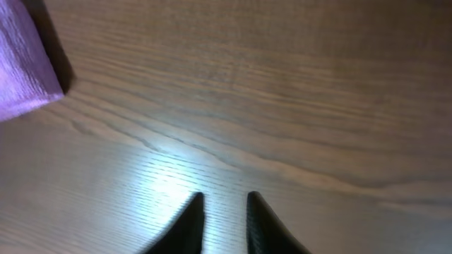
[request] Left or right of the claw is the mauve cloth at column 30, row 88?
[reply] left
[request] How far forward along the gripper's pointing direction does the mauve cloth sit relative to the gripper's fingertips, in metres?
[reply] 0.151m
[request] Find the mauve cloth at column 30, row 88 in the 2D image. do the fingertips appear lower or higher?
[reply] lower
